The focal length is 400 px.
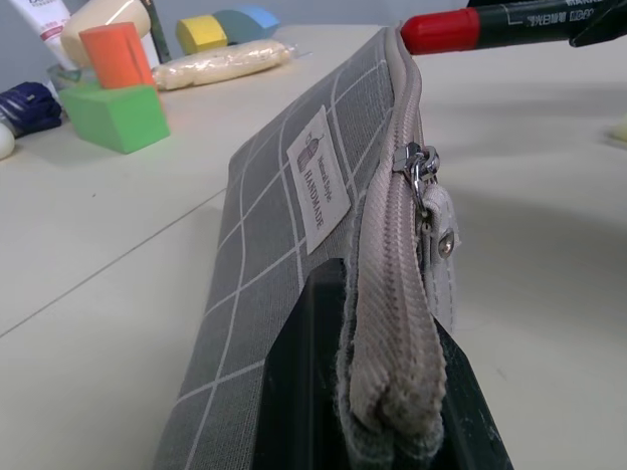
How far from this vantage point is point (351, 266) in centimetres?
6.9

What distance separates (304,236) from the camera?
12.9 centimetres

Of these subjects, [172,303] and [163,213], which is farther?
[163,213]

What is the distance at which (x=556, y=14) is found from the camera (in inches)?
7.31

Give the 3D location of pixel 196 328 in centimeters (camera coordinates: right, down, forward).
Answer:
(-5.3, 4.3, 17.9)

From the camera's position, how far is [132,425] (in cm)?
14.2

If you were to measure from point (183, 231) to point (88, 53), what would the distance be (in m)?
0.240

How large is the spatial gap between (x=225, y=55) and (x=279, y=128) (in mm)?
392

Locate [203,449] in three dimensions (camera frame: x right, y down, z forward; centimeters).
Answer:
(-3.2, 6.2, 11.3)

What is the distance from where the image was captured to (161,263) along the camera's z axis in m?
0.224

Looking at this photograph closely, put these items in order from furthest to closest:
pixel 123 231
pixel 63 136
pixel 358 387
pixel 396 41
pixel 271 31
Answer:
pixel 271 31 → pixel 63 136 → pixel 123 231 → pixel 396 41 → pixel 358 387

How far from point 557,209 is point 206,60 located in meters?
0.453

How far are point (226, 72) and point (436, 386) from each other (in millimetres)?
536

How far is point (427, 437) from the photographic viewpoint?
5.4 cm

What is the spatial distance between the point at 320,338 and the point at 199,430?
7.8 centimetres

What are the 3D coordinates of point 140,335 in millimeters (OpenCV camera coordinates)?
(-79, 46, 180)

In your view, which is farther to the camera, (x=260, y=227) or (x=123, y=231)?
(x=123, y=231)

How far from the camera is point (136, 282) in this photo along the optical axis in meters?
0.213

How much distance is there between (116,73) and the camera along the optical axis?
14.72 inches

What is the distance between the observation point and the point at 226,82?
522 millimetres

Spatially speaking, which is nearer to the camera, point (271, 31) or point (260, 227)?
point (260, 227)

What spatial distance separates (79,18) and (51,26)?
4.5 centimetres

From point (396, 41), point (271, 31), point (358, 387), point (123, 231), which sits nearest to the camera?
point (358, 387)
